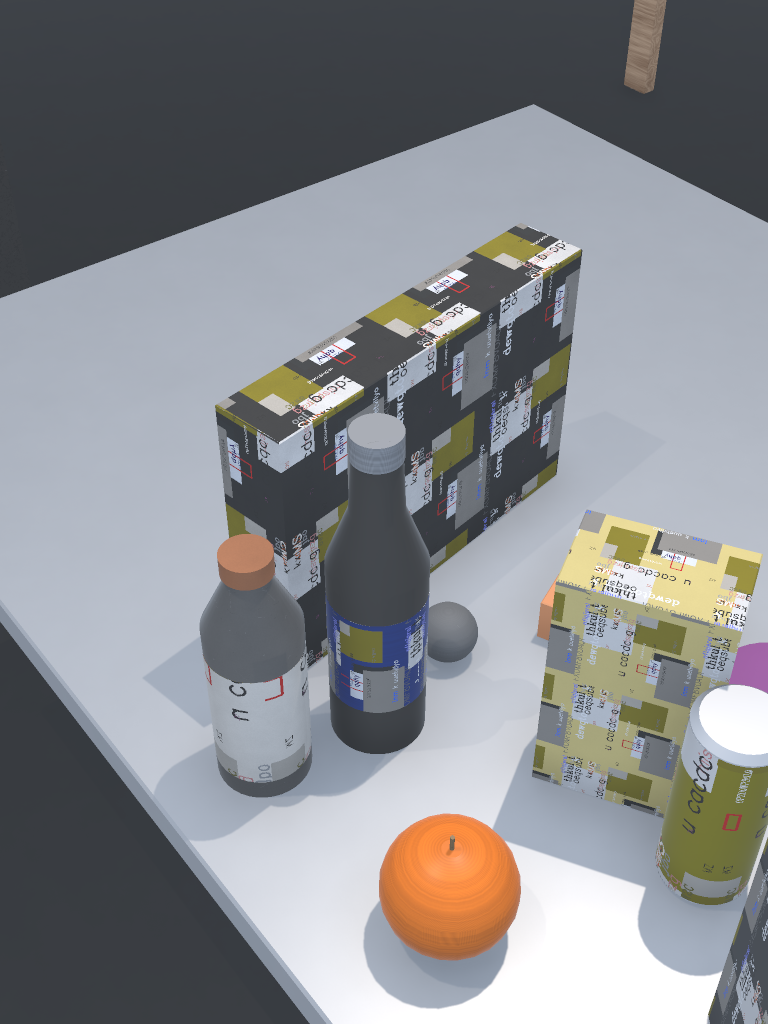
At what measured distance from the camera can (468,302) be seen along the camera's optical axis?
83.2 centimetres

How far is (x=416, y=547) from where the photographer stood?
0.73 metres

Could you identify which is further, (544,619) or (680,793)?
(544,619)

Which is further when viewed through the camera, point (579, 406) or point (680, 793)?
point (579, 406)

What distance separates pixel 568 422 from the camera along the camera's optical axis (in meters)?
1.06

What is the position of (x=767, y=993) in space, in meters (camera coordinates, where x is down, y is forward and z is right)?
(0.214, 0.585, 0.170)

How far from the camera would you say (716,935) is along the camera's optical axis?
0.72 meters

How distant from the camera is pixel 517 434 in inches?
36.76

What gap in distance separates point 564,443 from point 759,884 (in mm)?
501

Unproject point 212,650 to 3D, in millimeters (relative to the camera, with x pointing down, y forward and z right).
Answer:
(75, 715, -93)

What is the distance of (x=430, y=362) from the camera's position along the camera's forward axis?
80.4cm

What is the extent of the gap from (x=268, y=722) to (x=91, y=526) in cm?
29.1

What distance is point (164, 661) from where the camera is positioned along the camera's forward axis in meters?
0.87

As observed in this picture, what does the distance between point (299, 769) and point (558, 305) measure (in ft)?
1.16

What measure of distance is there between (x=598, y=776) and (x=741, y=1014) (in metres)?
0.18

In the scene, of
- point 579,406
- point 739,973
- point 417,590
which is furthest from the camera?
point 579,406

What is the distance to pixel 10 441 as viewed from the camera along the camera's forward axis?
1.04 metres

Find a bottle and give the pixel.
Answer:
(377, 598)
